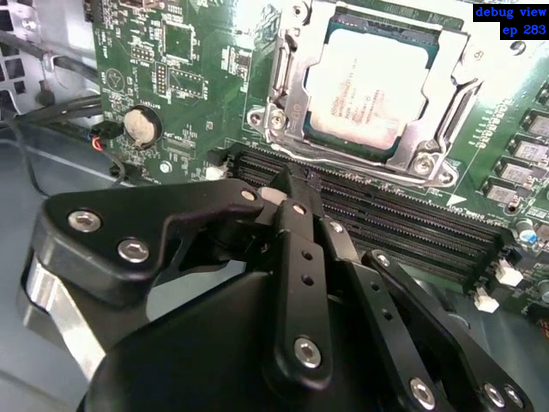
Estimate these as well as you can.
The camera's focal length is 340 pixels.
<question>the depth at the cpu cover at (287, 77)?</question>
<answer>approx. 0.15 m</answer>
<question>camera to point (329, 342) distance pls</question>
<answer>approx. 0.07 m</answer>
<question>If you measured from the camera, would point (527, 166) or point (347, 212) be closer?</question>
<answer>point (527, 166)</answer>
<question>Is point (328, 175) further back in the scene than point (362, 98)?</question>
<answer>yes</answer>
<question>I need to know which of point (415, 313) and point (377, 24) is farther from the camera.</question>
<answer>point (377, 24)</answer>
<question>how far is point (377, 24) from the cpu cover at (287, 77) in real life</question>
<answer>approx. 0.04 m</answer>
